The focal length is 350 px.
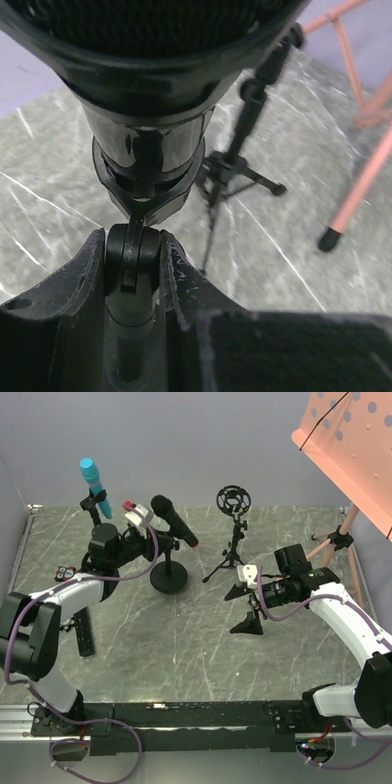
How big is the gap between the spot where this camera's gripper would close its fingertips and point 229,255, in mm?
251

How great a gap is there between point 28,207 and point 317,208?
342 mm

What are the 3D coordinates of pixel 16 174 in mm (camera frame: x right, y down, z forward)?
(-208, -24, 385)

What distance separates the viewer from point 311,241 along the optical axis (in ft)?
1.388

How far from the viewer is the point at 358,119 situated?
512 millimetres

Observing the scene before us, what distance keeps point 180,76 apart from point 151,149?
4.2cm

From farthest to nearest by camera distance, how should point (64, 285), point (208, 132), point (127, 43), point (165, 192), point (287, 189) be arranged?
point (208, 132), point (287, 189), point (165, 192), point (64, 285), point (127, 43)

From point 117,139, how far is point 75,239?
0.287 meters

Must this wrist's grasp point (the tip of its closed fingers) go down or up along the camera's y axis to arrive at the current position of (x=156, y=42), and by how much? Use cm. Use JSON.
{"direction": "up", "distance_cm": 4.3}

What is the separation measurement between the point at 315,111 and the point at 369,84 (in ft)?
0.614

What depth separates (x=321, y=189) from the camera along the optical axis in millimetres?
478

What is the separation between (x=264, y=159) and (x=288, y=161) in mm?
35

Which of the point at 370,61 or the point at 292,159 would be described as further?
the point at 370,61

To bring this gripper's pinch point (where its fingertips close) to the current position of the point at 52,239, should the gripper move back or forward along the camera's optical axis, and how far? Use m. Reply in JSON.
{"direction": "forward", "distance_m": 0.202}

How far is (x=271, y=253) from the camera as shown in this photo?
400 millimetres

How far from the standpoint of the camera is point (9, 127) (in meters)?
0.424

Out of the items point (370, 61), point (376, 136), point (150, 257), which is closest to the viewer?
point (150, 257)

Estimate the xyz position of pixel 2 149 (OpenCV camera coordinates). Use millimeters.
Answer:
(-234, -56, 402)

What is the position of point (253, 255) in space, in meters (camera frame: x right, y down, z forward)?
(0.061, 0.065, 0.393)

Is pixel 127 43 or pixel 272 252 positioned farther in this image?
pixel 272 252

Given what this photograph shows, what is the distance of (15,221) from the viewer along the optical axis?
351mm

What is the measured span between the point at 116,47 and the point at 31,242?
33.2cm

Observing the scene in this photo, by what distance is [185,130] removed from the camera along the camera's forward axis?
0.095 metres

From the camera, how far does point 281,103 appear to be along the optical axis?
57.4cm

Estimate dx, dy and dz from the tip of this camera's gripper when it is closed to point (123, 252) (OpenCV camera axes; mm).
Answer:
(1, 0, -33)

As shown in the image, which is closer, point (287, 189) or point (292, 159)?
point (287, 189)

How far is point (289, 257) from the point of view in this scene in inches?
15.85
